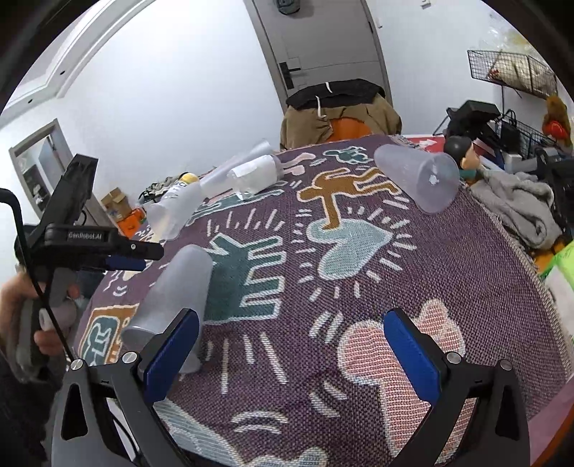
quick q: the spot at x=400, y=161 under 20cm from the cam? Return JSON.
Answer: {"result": false}
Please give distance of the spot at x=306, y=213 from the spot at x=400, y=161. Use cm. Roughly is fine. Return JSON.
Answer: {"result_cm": 17}
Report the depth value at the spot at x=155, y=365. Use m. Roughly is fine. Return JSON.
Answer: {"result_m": 0.06}
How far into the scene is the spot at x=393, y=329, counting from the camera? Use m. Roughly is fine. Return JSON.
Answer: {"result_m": 0.10}
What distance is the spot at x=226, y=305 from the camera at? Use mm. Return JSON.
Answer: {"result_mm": 247}
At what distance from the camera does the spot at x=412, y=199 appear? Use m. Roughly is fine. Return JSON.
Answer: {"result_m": 0.29}
